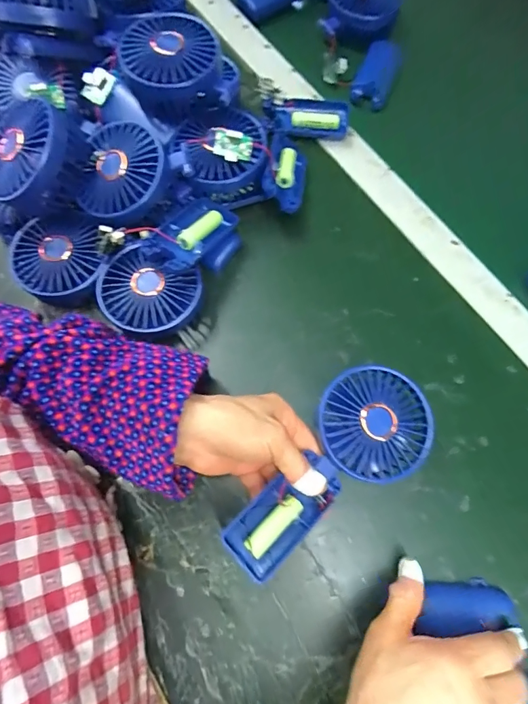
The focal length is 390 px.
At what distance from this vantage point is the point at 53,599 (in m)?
0.189

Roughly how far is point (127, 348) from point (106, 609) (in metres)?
0.166

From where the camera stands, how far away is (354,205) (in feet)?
1.276

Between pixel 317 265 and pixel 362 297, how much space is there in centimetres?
5.5

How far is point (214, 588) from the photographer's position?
0.301m

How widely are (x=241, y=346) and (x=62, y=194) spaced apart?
19.8 centimetres

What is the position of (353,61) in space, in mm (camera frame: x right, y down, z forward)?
(106, -346, 463)

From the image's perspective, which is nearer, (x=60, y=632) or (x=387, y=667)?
(x=60, y=632)

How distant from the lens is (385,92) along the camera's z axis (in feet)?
1.513

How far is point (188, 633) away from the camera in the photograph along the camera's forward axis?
293 mm

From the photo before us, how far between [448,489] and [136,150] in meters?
0.388

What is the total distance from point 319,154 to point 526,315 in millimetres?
262

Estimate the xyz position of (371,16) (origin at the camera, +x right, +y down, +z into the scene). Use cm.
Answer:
(12.7, -39.8, 46.0)

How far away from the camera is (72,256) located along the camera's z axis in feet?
1.120

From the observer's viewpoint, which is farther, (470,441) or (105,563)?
(470,441)

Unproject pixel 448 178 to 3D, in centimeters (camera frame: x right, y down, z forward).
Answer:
(23.6, -22.3, 49.7)

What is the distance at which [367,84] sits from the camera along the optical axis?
462 mm

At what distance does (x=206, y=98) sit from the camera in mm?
349

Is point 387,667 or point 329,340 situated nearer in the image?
point 387,667

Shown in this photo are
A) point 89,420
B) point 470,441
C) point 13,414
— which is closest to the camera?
point 13,414

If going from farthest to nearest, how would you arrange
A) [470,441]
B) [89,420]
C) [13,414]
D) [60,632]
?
[470,441]
[89,420]
[13,414]
[60,632]

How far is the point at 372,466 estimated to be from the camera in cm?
28.7

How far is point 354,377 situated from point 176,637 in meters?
0.238
